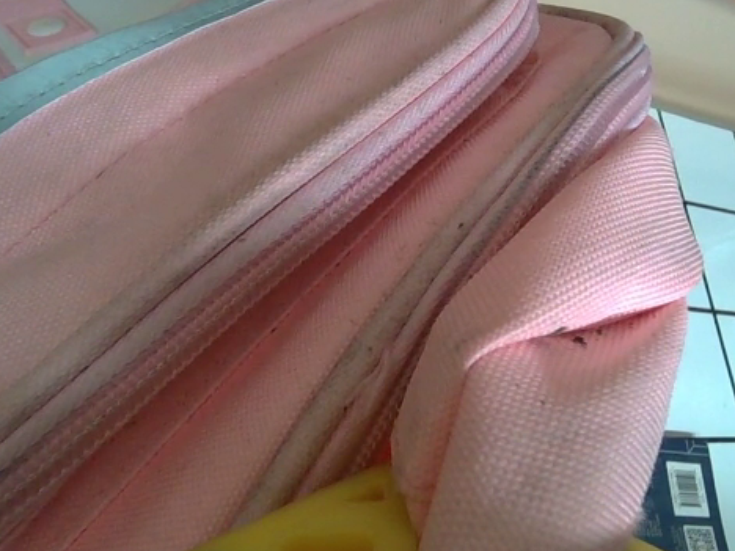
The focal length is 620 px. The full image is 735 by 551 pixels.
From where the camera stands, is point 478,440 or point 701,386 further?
point 701,386

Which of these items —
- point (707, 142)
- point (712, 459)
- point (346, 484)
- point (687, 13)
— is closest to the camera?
point (346, 484)

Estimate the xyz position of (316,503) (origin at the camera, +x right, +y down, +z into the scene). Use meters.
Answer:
(-0.006, 0.028, 0.078)

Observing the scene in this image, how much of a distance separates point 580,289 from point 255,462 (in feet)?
0.18

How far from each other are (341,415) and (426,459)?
1.03 inches

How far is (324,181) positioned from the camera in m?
0.11

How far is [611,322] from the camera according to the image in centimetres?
7.9

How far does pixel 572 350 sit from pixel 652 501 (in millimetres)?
364

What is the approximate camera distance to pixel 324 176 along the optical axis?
113mm

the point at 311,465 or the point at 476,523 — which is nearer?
the point at 476,523

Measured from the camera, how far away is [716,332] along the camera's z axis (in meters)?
0.47

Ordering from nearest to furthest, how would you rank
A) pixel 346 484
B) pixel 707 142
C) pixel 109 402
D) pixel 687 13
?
pixel 346 484 < pixel 109 402 < pixel 687 13 < pixel 707 142

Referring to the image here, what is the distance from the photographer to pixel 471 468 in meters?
0.06

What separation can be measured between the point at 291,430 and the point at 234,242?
3.5 cm

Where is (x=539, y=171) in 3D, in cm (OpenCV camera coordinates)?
(2.7, -1.6, 9.5)

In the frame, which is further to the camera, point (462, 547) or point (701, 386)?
point (701, 386)

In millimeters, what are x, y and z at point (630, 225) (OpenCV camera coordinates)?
(36, -7, 83)

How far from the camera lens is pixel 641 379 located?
0.235 ft

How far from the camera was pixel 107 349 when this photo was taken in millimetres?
106

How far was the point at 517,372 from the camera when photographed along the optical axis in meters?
0.07

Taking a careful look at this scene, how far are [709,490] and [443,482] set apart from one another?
0.41 m

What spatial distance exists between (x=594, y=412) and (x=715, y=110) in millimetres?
635

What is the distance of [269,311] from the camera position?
0.11 m
